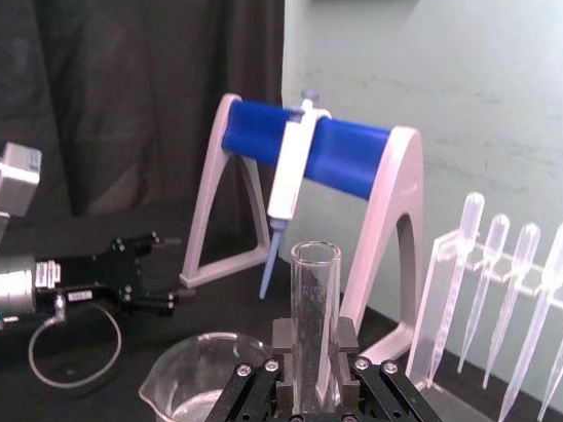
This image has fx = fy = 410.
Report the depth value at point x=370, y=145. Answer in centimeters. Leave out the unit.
39
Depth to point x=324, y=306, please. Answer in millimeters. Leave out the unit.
138
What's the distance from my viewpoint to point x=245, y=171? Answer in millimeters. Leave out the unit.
623
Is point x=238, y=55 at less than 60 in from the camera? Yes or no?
Yes.
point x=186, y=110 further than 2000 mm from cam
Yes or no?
No.
